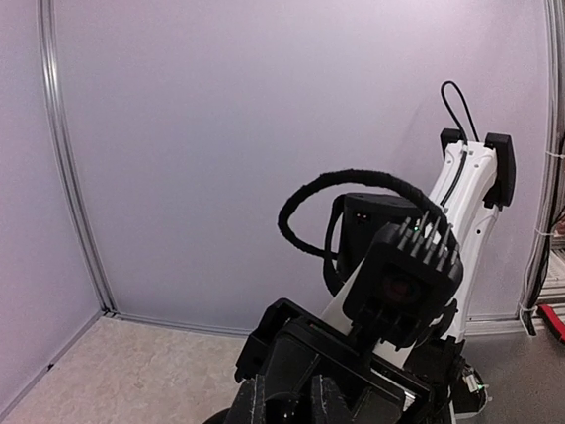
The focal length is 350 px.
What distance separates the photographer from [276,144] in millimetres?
613

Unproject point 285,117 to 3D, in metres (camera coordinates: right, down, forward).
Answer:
(0.006, -0.164, 0.591)

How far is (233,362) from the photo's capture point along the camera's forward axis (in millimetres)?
623

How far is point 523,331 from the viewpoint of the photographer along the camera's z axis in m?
0.572

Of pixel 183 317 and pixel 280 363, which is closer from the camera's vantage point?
pixel 280 363

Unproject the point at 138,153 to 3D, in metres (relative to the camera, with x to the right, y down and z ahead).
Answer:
(-0.299, -0.122, 0.679)

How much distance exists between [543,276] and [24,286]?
1.073 m

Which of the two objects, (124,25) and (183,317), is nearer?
(124,25)

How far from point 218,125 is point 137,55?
226 mm

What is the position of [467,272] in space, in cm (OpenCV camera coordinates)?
(24.0, 7.7, 40.5)

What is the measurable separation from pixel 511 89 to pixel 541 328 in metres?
0.485

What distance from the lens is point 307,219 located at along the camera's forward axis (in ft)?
2.138

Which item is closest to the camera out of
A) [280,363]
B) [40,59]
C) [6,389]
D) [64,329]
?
[280,363]

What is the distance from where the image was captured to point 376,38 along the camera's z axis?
51.0 centimetres

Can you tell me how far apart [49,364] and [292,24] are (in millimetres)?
852

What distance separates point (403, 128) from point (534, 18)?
1.079ft

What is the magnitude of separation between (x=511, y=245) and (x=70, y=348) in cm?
97.3

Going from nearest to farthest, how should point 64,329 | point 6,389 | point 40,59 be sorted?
point 6,389 → point 40,59 → point 64,329

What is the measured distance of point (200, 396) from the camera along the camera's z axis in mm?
541

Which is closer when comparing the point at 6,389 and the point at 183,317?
the point at 6,389

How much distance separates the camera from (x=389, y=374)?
6.02 inches

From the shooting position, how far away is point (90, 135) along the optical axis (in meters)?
0.690

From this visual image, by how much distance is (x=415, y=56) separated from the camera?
507 millimetres
